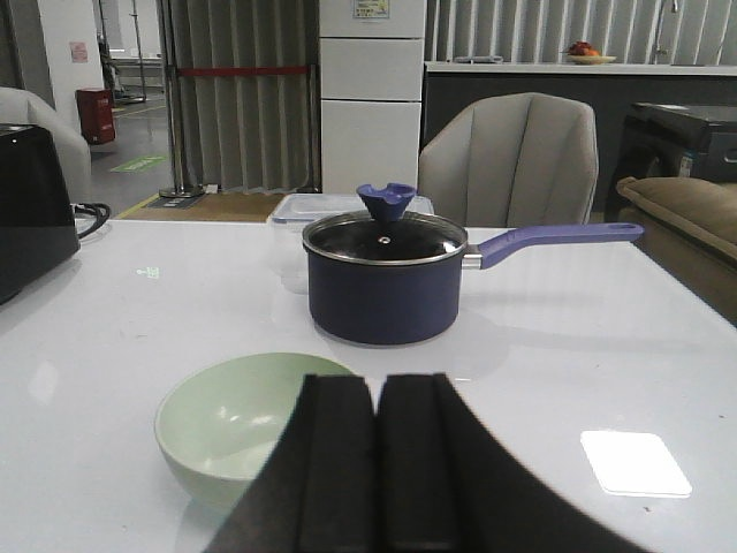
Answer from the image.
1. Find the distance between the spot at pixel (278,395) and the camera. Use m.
0.440 metres.
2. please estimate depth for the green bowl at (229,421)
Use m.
0.437 metres.
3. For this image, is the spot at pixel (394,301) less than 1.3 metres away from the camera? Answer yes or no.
Yes.
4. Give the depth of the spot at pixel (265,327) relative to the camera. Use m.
0.589 metres.
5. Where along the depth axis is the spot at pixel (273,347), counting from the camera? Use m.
0.553 metres.
